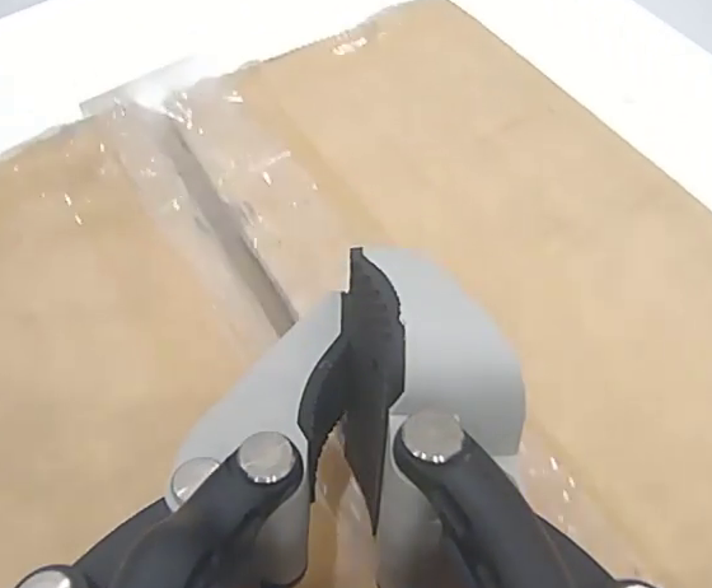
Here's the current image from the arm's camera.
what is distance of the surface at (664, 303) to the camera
15.5 cm.
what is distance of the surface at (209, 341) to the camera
14.8 cm.
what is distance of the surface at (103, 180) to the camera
17.6 cm.
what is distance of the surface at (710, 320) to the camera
15.2 cm.
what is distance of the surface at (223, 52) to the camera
47.7 cm.
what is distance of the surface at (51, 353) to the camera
15.1 cm.
